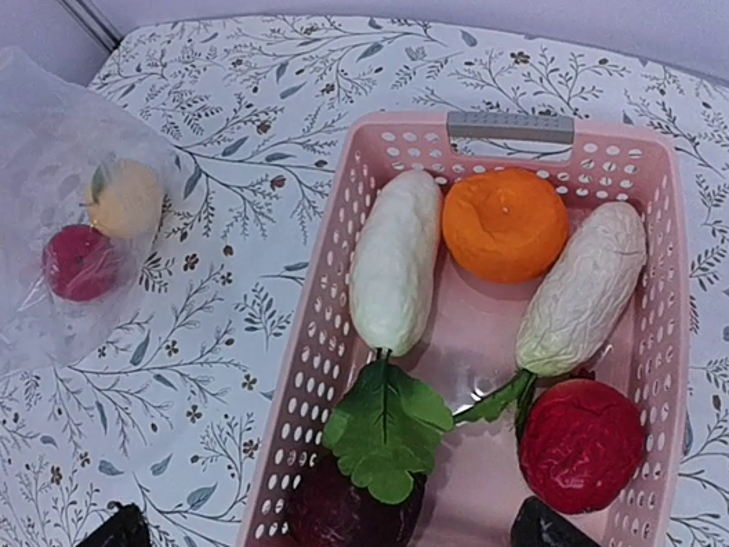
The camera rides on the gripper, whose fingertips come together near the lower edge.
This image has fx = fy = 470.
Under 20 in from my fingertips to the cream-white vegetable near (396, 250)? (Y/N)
Y
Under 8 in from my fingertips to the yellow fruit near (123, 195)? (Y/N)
N
